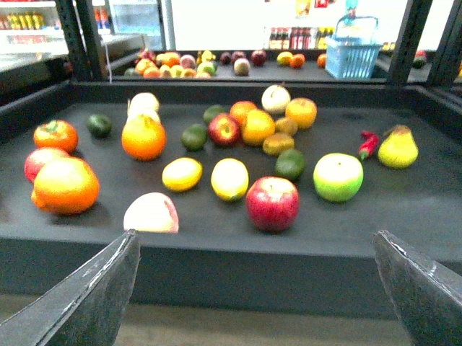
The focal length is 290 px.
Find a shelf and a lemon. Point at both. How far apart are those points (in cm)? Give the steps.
Shelf: at (404, 217), depth ≈ 48.7 cm
Lemon: at (229, 179), depth ≈ 50.4 cm
Gap in the image plane ≈ 30.5 cm
Depth gap = 50.4 − 48.7 = 1.7 cm
Distance = √(gap in the image plane² + depth gap²) = √(30.5² + 1.7²) = 30.5 cm
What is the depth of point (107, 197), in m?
0.530
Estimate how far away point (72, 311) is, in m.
0.065
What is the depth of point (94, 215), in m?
0.481
